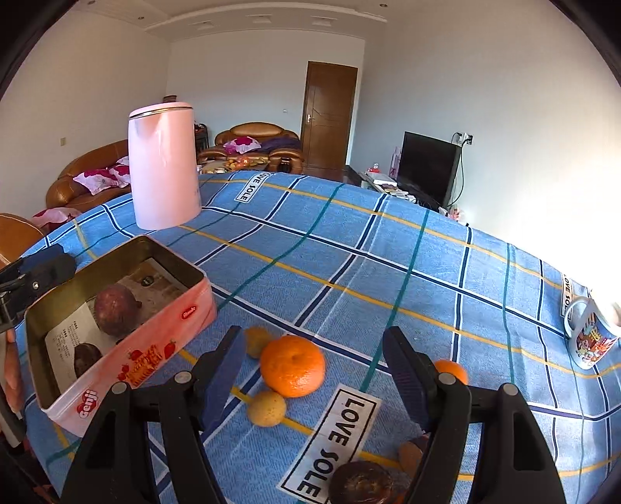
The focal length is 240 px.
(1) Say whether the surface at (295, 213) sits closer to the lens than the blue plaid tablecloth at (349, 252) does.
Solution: No.
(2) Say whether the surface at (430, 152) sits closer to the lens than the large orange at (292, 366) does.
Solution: No.
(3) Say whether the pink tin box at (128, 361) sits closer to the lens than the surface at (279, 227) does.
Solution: Yes.
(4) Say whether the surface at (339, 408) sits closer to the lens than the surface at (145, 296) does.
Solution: Yes.
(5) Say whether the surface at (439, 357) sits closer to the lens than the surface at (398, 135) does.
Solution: Yes.
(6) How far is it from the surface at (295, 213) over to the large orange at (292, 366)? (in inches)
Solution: 11.0 in.
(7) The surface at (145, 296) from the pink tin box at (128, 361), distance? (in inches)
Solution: 4.4 in.
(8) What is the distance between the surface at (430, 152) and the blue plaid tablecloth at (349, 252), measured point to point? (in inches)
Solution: 62.5 in.
